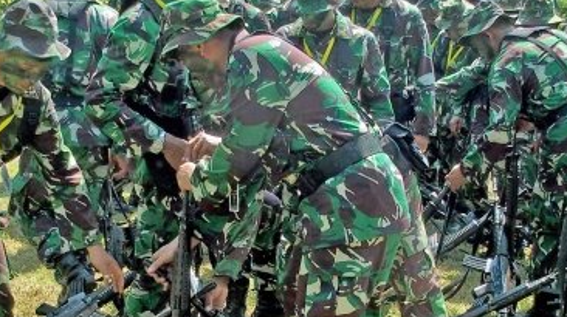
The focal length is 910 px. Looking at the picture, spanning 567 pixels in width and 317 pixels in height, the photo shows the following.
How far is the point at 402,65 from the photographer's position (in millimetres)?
7304

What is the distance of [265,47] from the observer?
11.7 ft

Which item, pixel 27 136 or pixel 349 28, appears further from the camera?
pixel 349 28

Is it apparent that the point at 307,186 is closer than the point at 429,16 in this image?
Yes

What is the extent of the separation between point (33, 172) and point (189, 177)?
266cm

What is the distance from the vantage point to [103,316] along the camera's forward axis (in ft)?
15.1

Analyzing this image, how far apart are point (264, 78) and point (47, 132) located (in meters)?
1.48

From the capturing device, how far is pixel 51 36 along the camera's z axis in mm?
4096

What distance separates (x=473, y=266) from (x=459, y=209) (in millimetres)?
2757

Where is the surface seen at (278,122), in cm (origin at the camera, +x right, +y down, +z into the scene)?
(-2, -14, 356)

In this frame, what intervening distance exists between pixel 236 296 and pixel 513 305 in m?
1.79

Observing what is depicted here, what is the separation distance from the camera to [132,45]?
4584mm

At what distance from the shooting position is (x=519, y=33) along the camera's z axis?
17.6ft

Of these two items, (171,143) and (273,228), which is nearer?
(171,143)

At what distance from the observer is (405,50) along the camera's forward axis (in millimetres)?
7199

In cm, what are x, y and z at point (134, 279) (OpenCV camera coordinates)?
(-76, 62, 470)

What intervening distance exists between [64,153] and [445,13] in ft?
17.6

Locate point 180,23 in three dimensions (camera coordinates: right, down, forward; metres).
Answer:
(-0.41, -0.54, 3.69)

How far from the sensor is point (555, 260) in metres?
5.62

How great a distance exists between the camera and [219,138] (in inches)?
154

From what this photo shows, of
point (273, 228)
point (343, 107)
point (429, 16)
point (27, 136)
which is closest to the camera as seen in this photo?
point (343, 107)

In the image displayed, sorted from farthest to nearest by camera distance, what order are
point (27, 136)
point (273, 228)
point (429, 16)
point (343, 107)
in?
point (429, 16), point (273, 228), point (27, 136), point (343, 107)

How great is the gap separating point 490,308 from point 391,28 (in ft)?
9.62
